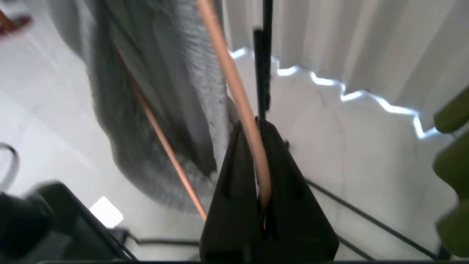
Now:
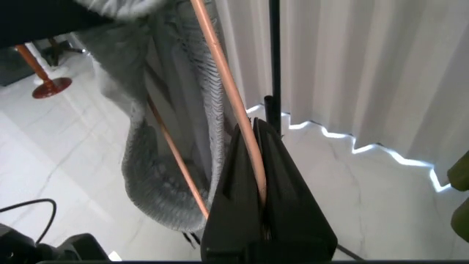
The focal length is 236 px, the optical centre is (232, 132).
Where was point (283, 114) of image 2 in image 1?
[273, 58]
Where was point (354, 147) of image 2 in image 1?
[343, 94]
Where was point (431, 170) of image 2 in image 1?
[416, 117]
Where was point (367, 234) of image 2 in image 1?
[348, 178]
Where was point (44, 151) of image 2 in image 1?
[13, 98]
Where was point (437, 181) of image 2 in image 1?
[420, 127]
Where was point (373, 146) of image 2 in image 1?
[362, 93]
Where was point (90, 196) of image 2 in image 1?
[70, 144]
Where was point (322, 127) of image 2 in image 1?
[311, 73]
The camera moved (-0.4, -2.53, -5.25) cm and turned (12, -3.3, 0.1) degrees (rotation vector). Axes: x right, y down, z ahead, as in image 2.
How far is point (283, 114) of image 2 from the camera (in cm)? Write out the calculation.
Same point in image 1: (273, 58)
Lens distortion: small
Without the rotation = (273, 58) rotated by (-12, 3.3, -0.1) degrees = (285, 109)
Disparity in y = 109 - 114 = -5 px, too small to triangulate
Depth: about 165.9 cm
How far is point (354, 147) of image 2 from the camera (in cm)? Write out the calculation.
Same point in image 1: (343, 94)
Lens distortion: small
Without the rotation = (343, 94) rotated by (-12, 3.3, -0.1) degrees = (359, 143)
Disparity in x = 359 - 354 = 5 px, too small to triangulate
Depth: about 136.4 cm
